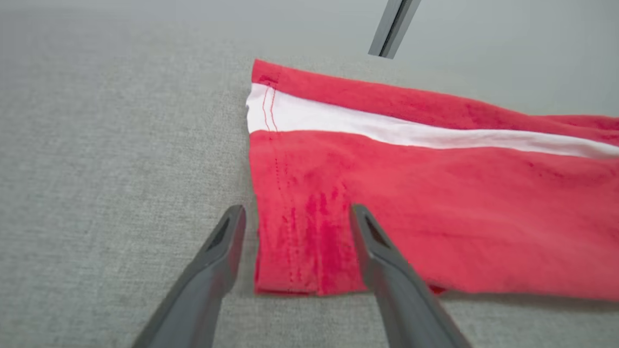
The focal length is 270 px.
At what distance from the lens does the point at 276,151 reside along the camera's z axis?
0.15m

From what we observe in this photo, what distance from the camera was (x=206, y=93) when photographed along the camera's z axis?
195 millimetres

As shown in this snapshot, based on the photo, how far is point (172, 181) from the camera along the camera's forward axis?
0.14 metres

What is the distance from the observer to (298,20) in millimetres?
607

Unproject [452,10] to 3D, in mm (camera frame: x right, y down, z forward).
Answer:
(319, -365, 603)

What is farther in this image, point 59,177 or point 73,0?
point 73,0

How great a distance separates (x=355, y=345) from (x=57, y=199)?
15.4 cm

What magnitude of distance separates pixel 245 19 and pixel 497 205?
2.042 feet

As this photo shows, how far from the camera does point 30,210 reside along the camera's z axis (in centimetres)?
11.3

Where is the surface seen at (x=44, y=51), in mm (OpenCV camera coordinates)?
(-206, -96, 197)

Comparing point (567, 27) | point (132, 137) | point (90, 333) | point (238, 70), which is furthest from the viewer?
point (567, 27)

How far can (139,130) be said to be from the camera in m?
0.16

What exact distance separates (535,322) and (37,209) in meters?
0.26

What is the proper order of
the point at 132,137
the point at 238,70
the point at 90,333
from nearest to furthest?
1. the point at 90,333
2. the point at 132,137
3. the point at 238,70

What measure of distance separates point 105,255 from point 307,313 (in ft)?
0.30

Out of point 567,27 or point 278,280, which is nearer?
point 278,280

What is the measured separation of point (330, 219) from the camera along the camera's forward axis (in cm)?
13.1

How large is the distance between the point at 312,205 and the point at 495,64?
79.9 centimetres

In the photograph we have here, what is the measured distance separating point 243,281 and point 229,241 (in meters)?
0.04

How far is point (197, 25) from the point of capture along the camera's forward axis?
276 millimetres

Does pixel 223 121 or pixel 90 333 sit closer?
pixel 90 333

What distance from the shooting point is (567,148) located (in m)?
0.19

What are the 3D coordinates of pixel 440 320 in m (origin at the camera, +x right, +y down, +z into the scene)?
(0.031, 0.035, 0.060)
